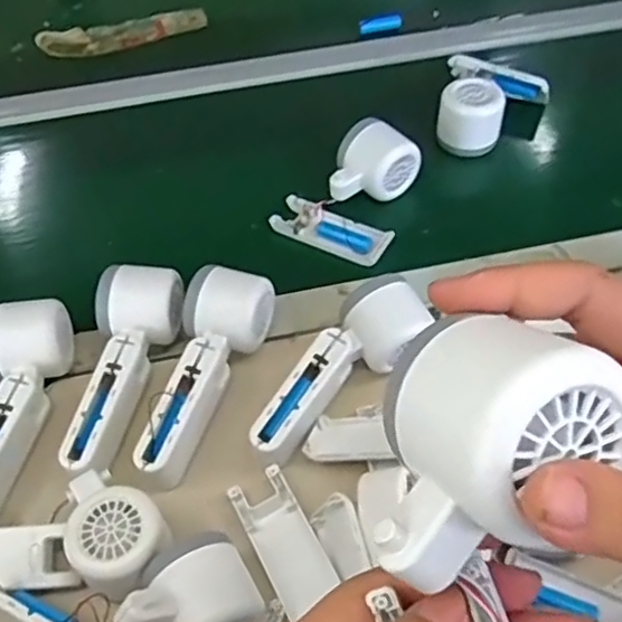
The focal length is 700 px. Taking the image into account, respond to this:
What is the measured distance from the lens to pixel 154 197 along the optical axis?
1.214 meters

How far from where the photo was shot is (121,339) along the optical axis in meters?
0.505

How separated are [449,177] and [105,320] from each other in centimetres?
40.0

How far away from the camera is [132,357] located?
19.62 inches

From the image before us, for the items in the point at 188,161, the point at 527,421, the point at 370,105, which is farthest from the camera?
the point at 188,161

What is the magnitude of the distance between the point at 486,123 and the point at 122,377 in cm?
40.9

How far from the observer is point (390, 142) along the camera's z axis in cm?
62.5

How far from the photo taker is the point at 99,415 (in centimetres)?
47.7

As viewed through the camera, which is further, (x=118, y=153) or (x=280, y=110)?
(x=118, y=153)

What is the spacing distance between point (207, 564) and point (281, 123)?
31.48 inches

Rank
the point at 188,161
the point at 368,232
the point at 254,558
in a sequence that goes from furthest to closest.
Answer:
the point at 188,161
the point at 368,232
the point at 254,558

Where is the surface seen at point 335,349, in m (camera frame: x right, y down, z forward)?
(0.017, 0.027, 0.495)

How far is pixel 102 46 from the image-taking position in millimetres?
834

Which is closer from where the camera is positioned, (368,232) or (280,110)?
(368,232)

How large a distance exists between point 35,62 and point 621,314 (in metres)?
0.799

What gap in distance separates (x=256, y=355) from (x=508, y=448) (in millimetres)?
369

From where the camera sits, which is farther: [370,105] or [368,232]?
[370,105]

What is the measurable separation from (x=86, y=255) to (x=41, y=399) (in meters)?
0.821

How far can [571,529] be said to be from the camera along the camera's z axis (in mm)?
174

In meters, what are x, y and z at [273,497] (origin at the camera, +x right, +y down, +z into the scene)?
(-0.025, 0.124, 0.464)

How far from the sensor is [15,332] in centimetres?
50.1

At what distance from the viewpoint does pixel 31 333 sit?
0.503 meters

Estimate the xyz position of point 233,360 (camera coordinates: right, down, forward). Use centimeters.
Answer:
(-5.9, 3.8, 53.0)
